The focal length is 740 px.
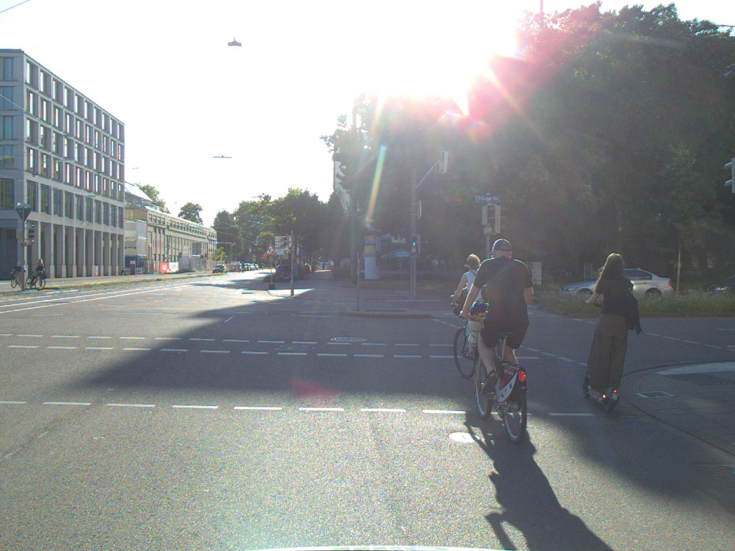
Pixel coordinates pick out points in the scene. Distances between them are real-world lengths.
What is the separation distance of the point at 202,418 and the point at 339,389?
2.35 metres

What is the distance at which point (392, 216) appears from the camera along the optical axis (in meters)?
42.6

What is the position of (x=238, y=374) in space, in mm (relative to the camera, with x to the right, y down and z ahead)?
(-1838, 1345, 10536)

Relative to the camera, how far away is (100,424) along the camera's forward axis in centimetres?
710

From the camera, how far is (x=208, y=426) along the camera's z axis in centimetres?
710

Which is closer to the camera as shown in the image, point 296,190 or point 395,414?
point 395,414

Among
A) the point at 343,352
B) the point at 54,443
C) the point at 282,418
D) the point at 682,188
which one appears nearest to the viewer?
the point at 54,443

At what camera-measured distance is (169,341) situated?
46.6ft

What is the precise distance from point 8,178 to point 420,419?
7986cm

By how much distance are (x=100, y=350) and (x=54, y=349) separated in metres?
0.81

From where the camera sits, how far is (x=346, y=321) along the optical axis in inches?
771

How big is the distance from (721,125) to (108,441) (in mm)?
40018

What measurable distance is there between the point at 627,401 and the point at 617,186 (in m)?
34.8

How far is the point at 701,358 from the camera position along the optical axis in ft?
43.1

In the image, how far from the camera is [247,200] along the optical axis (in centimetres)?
7582

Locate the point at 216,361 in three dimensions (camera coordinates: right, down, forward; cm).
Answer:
(-242, 131, 1183)

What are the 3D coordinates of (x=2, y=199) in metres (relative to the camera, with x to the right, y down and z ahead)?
(-38.27, -7.62, 76.95)

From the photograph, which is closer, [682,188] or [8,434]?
[8,434]

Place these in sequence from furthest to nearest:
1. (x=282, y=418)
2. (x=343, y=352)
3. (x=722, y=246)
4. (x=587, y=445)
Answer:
(x=722, y=246), (x=343, y=352), (x=282, y=418), (x=587, y=445)

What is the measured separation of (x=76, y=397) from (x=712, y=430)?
681 cm

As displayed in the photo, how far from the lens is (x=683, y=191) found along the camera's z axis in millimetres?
37040

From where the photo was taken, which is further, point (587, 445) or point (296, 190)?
point (296, 190)

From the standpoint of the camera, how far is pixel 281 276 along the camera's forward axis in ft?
209
